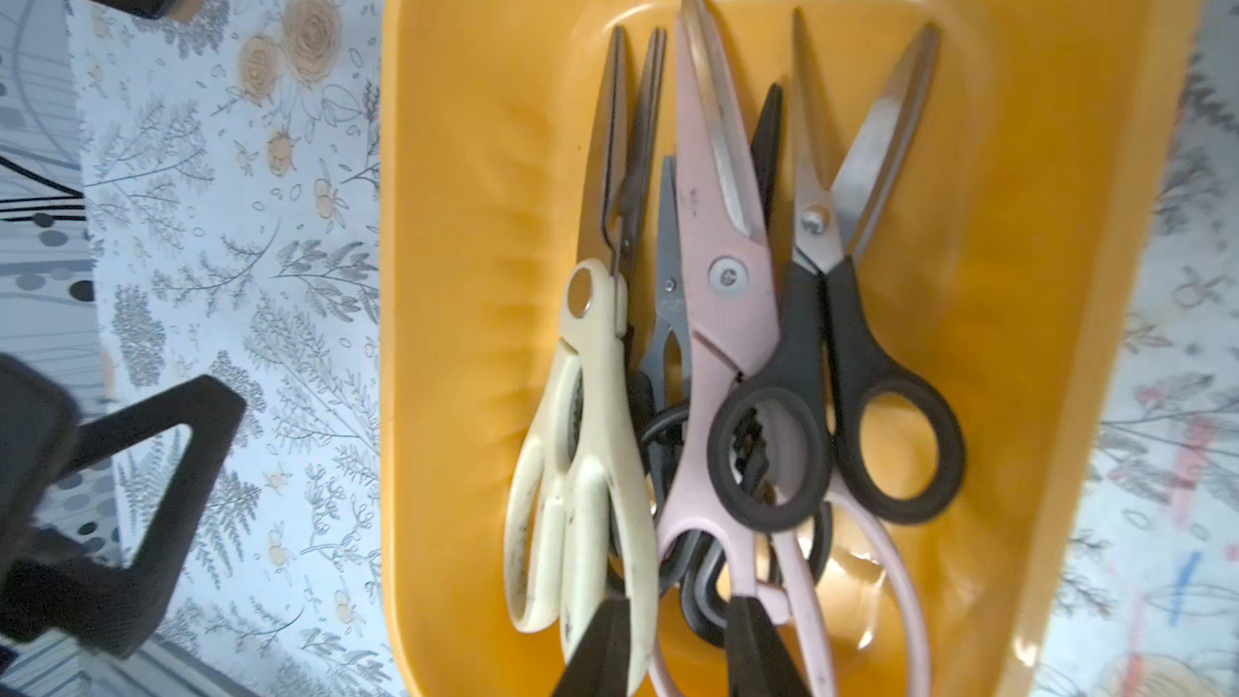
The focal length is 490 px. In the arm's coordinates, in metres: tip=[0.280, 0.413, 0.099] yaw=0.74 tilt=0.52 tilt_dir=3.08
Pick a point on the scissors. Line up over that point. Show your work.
Scissors: pixel (580, 471)
Spot straight below the gripper: (733, 536)
Error right in the picture ~ -0.047 m
Error up in the picture ~ 0.011 m
Picture right, in the arm's axes = (cos(yaw), sin(yaw)) = (cos(0.74), sin(0.74)) = (0.738, 0.674)
Picture up, in the arm's axes = (-sin(yaw), cos(yaw)) = (-0.674, 0.738)
Move = error right * picture right + error up * picture up = -0.047 * (0.738, 0.674) + 0.011 * (-0.674, 0.738) = (-0.042, -0.024) m
Goal = tip + move = (0.280, 0.413) + (-0.042, -0.024) = (0.238, 0.389) m
Length of the move = sqrt((-0.042)**2 + (-0.024)**2) = 0.048 m
Lined up to begin with (within 0.02 m)? 0.048 >= 0.02, so no
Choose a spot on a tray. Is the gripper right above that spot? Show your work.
Tray: pixel (469, 284)
Spot straight below the gripper: (733, 536)
Error right in the picture ~ -0.088 m
Error up in the picture ~ 0.063 m
Picture right, in the arm's axes = (cos(yaw), sin(yaw)) = (cos(0.74), sin(0.74)) = (0.738, 0.674)
Picture up, in the arm's axes = (-sin(yaw), cos(yaw)) = (-0.674, 0.738)
Move = error right * picture right + error up * picture up = -0.088 * (0.738, 0.674) + 0.063 * (-0.674, 0.738) = (-0.107, -0.013) m
Goal = tip + move = (0.280, 0.413) + (-0.107, -0.013) = (0.173, 0.400) m
Length of the move = sqrt((-0.107)**2 + (-0.013)**2) = 0.108 m
Lined up (within 0.02 m)? 0.108 >= 0.02, so no
